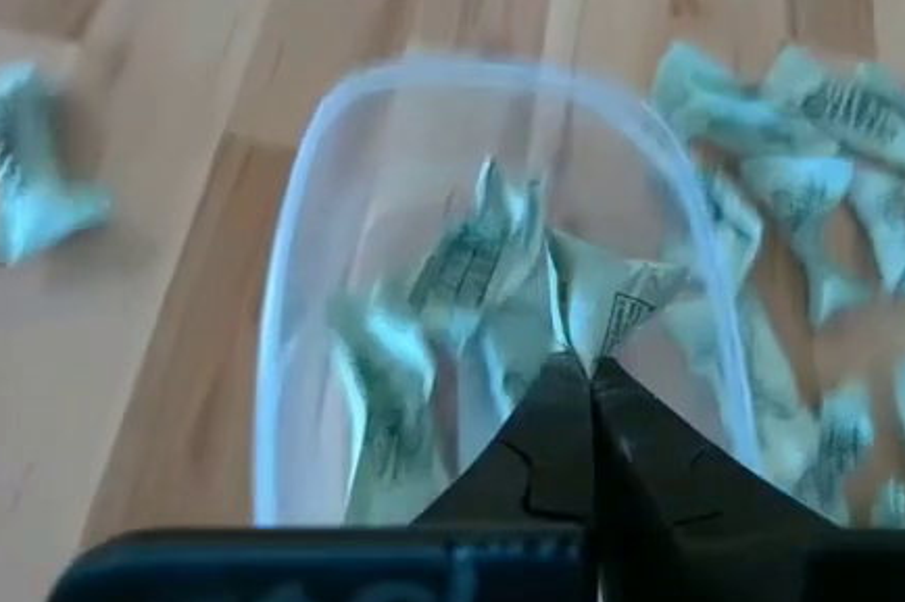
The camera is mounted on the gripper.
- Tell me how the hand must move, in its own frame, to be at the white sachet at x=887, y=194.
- 4.3 inches to the right; 0.2 inches up; 4.9 inches forward
